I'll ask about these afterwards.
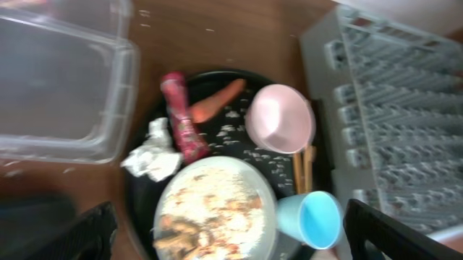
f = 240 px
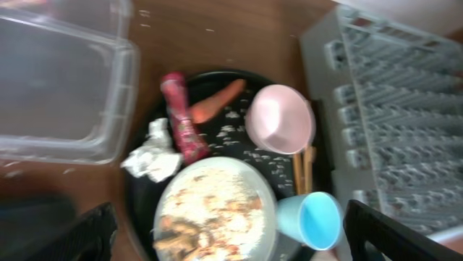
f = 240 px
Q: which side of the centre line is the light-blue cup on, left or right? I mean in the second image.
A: right
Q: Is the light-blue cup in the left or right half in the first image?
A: right
